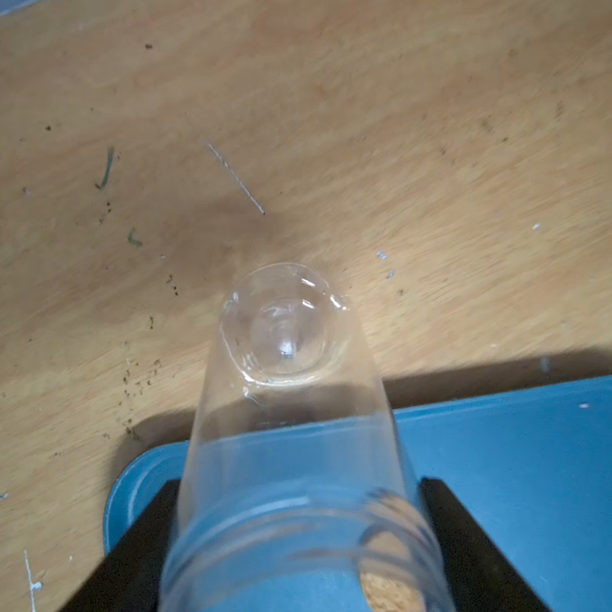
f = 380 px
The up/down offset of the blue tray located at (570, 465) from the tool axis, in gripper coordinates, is 8.3 cm down.
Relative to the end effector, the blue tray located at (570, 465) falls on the right.
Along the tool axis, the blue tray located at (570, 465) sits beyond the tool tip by 7.7 cm.
